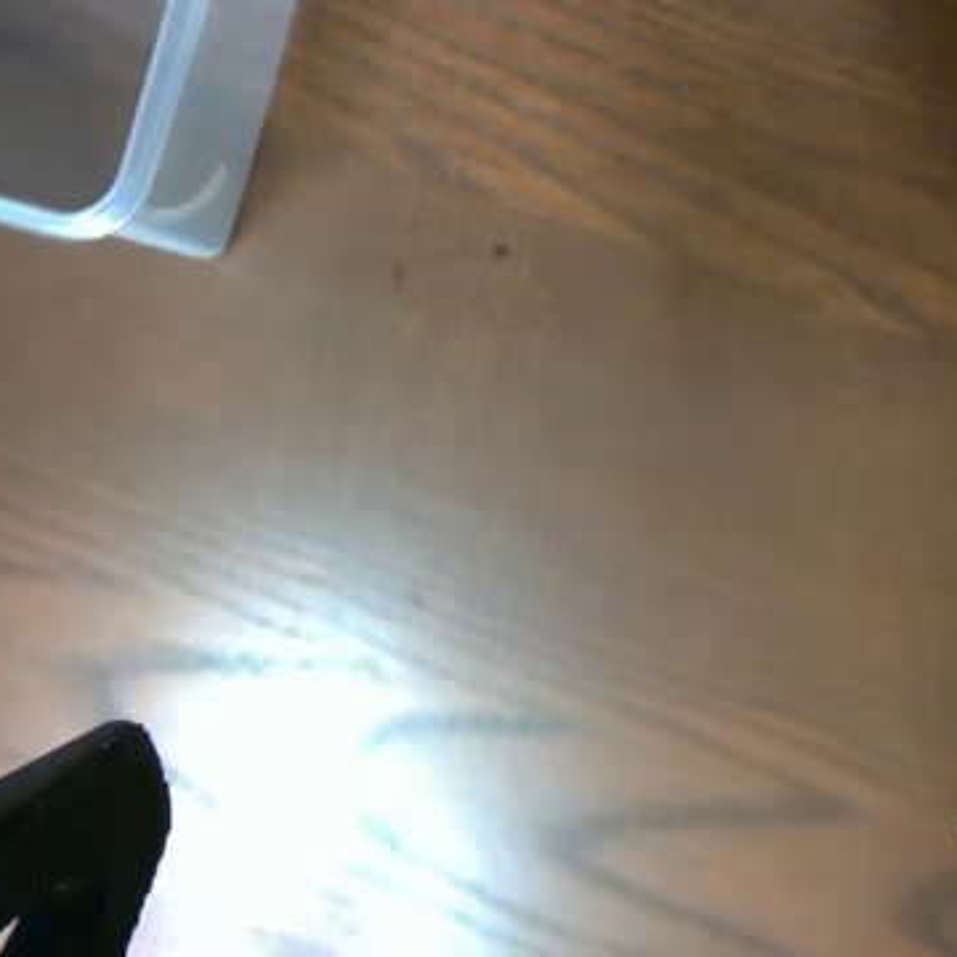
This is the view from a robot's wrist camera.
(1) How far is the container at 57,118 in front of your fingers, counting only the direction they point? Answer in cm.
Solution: 26.7
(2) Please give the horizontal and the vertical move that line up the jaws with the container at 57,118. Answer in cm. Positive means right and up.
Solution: (-18.4, 6.0)
